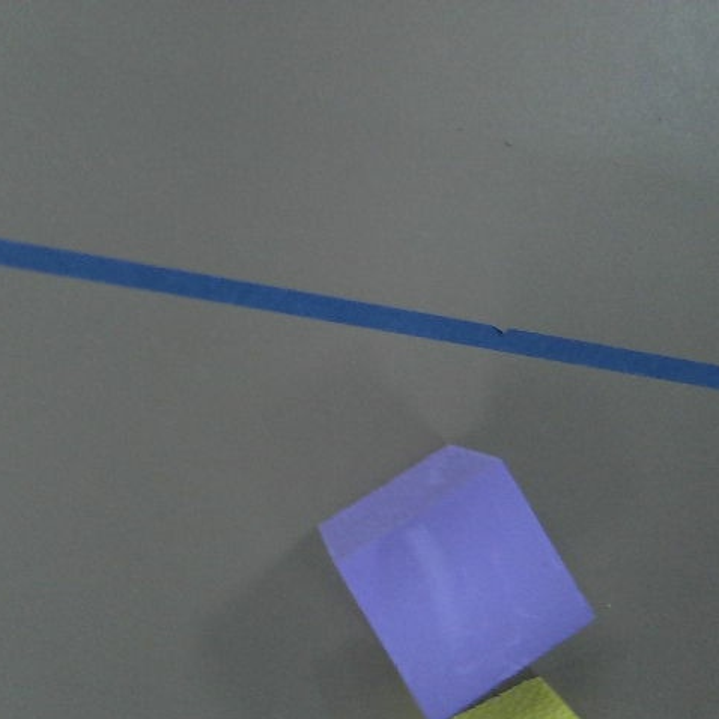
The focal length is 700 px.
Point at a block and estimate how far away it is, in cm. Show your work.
Location: (452, 567)
Endpoints: (372, 627), (539, 526)
Size in the image = sqrt((539 - 372)**2 + (627 - 526)**2) = 195 px
Real size ~ 6.1 cm
Depth = focal length * real size / size in the image = 700 * 6.1 / 195 = 21.9 cm
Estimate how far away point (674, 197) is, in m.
0.295
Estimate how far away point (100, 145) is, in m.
0.266
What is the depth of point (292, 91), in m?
0.276
